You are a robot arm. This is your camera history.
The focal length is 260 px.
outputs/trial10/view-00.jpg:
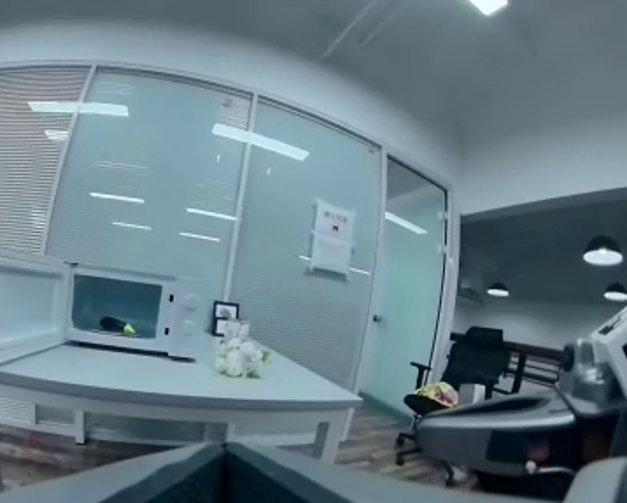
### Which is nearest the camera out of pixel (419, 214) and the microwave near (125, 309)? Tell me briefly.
It looks like the microwave near (125, 309) is nearer.

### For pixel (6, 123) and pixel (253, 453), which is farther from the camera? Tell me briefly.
It would be pixel (6, 123).

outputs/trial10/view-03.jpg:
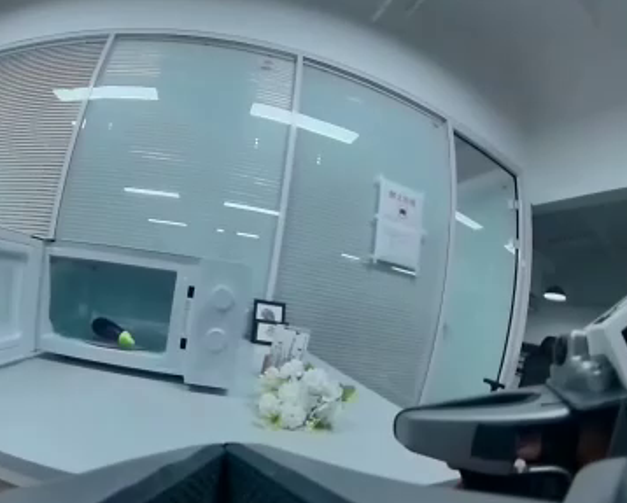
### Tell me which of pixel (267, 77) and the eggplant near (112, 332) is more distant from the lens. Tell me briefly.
I think pixel (267, 77).

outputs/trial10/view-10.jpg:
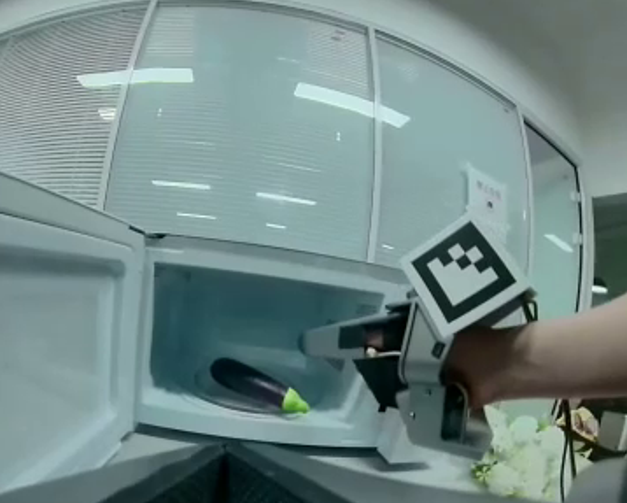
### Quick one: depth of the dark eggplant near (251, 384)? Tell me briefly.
The camera is 0.32 m from the dark eggplant near (251, 384).

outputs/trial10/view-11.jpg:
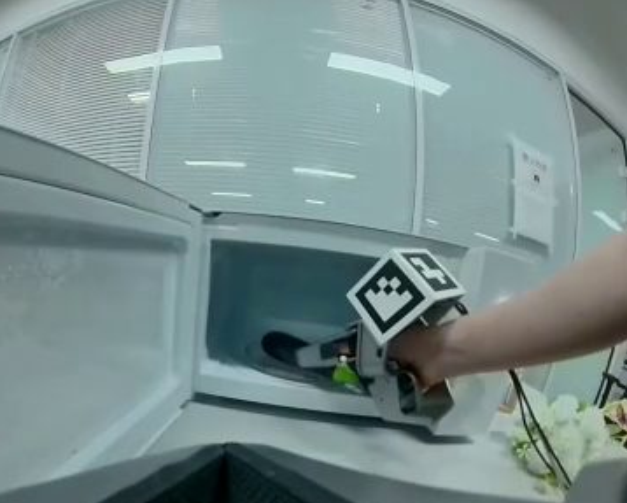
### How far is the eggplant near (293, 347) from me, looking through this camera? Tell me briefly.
It's 0.37 m away.

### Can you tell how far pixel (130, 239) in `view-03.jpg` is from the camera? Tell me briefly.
About 1.00 m from the camera.

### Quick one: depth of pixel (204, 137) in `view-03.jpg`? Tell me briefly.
About 1.20 m from the camera.

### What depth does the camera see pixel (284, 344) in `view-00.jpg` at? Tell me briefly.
1.62 m or so.

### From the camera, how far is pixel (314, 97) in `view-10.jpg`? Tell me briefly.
Looks like 1.14 m.

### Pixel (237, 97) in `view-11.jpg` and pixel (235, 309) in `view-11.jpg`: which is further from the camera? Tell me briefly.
Pixel (237, 97) in `view-11.jpg` is farther.

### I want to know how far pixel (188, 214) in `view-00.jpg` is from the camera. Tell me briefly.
About 1.40 m from the camera.

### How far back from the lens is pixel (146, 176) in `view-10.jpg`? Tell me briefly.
It's about 0.88 m away.

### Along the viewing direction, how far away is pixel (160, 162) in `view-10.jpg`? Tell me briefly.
Looks like 0.91 m.

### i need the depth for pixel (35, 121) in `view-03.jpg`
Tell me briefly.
About 0.88 m.

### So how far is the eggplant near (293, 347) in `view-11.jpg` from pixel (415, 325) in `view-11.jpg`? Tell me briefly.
0.18 m or so.

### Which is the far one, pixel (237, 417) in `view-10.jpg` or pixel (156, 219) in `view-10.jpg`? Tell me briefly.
Pixel (156, 219) in `view-10.jpg` is the more distant one.

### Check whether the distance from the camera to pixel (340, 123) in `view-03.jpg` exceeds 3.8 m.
Nope.

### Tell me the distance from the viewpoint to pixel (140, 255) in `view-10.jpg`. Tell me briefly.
It's about 0.23 m away.

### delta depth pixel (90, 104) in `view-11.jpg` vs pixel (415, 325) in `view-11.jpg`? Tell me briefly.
About 0.62 m.

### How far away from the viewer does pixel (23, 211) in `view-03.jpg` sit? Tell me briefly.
Its depth is about 0.80 m.

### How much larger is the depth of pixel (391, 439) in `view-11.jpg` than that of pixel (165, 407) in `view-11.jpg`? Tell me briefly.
by 0.09 m

